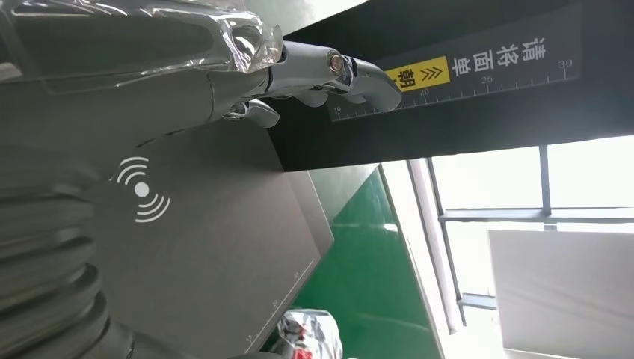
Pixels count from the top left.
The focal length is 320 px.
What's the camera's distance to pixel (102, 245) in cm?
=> 22.9
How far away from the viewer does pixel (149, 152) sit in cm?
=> 26.0
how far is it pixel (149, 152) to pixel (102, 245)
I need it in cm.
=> 7.9
